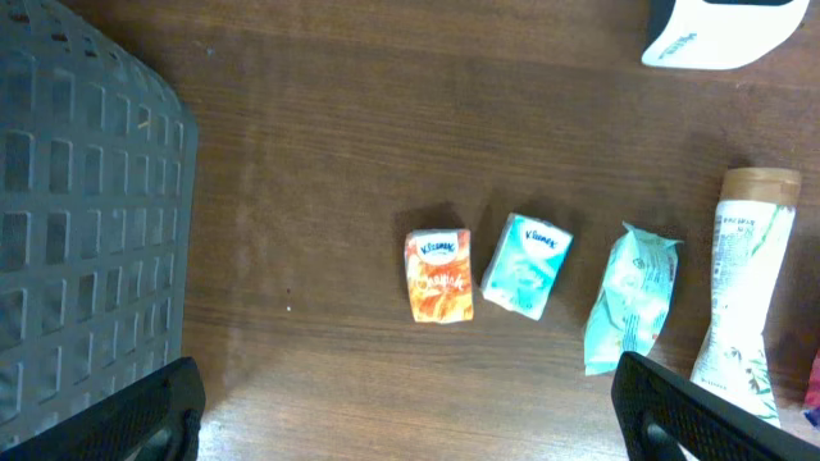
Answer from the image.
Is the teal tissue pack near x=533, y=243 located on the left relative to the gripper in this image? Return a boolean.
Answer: False
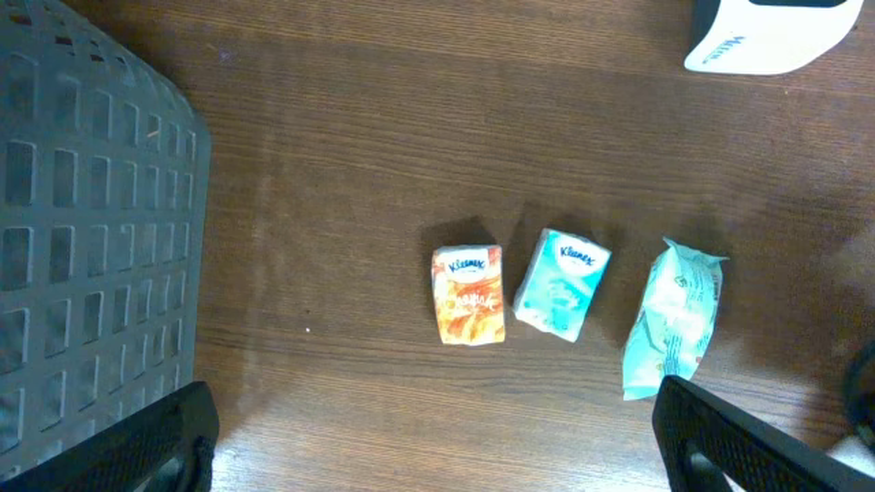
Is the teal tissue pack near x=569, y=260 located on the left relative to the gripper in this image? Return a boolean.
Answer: False
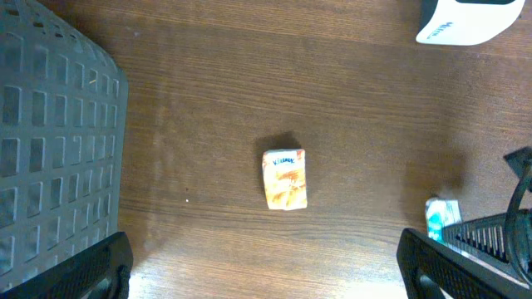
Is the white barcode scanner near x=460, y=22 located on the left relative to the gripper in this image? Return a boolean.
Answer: False
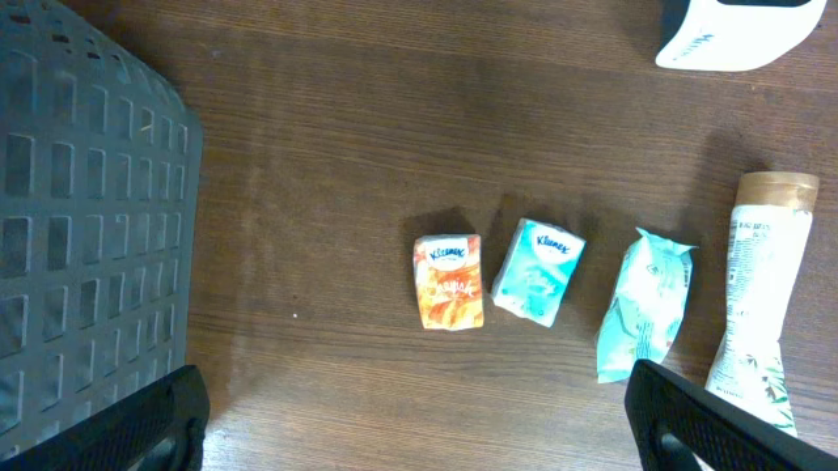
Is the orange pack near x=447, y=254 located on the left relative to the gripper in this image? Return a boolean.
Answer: False
